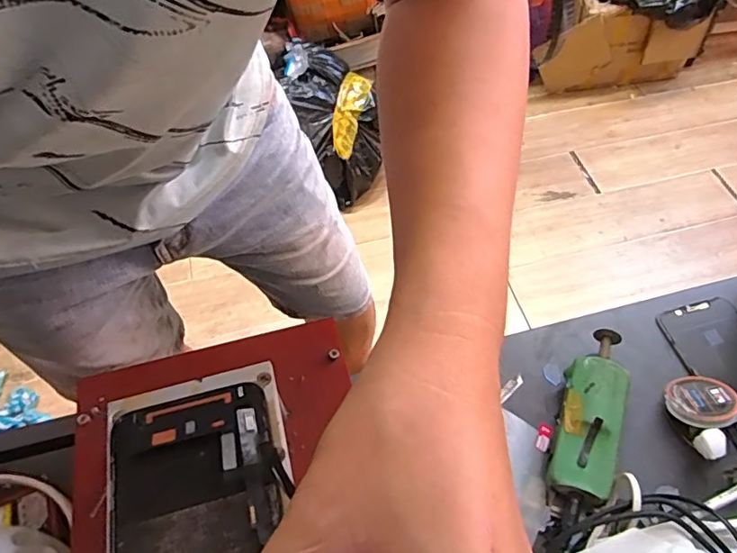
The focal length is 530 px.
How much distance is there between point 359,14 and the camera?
5.241 ft

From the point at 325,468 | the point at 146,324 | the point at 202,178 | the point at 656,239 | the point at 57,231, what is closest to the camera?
the point at 325,468

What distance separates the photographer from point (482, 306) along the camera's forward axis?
214mm

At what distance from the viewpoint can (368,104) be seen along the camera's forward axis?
1.491 meters

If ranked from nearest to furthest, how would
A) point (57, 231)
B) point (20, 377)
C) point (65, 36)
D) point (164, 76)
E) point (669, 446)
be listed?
1. point (65, 36)
2. point (164, 76)
3. point (669, 446)
4. point (57, 231)
5. point (20, 377)

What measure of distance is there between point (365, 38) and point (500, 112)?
1.491 meters

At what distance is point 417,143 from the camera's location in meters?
0.265

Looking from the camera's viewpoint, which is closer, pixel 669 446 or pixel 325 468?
pixel 325 468

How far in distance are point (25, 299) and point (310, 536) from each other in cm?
42.5

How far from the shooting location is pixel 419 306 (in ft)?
0.687

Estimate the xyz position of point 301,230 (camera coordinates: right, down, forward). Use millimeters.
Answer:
(-77, -54, 631)

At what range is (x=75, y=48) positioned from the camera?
25.9 cm

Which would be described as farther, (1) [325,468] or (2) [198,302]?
(2) [198,302]

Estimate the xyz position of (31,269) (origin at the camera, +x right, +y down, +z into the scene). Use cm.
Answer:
(-26.4, -0.5, 44.1)

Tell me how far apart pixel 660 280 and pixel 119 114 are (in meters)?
1.379

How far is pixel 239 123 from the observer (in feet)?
1.670

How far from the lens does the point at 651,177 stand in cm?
159.0

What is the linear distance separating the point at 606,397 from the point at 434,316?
8.84 inches

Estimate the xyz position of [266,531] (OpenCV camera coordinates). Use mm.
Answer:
(-43, 109, 233)

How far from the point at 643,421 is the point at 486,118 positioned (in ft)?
0.900

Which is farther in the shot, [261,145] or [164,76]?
[261,145]

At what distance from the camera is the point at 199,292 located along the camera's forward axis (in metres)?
1.412

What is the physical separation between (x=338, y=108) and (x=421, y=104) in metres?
1.243
